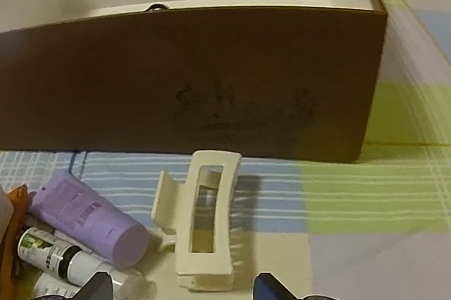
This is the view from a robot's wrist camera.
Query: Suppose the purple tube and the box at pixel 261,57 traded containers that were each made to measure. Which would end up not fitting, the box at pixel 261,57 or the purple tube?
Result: The box.
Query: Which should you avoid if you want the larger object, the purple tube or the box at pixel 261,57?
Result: The purple tube.
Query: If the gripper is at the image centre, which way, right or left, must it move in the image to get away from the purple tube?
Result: Right.
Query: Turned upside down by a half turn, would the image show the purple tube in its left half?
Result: No.
